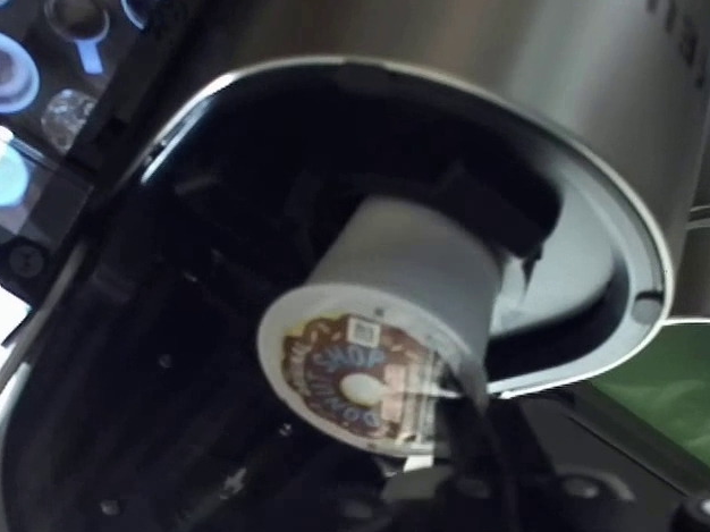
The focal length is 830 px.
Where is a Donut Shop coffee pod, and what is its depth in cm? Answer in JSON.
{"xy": [388, 306], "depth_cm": 16.0}
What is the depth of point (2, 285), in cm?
21.1
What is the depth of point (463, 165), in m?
0.164
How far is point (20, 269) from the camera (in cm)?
21.3
